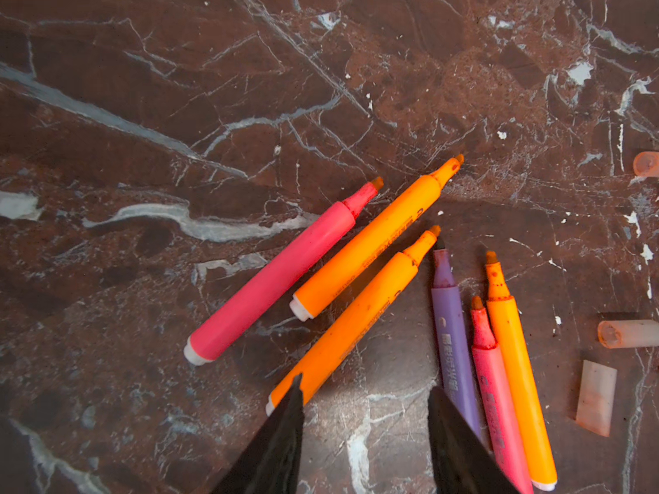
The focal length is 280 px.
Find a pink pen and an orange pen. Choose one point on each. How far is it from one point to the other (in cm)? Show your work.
Pink pen: at (272, 282), depth: about 13.4 cm
Orange pen: at (327, 354), depth: about 13.1 cm
Difference in the image plane: about 4.1 cm
Depth difference = 13.4 - 13.1 = 0.3 cm
Straight-line distance = sqrt(difference in the image plane^2 + depth difference^2) = sqrt(4.1^2 + 0.3^2) = 4.1 cm
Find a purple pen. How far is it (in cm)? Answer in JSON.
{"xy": [447, 306], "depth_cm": 14.6}
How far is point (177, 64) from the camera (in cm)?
14.6
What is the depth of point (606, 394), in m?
0.16
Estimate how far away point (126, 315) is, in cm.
13.3
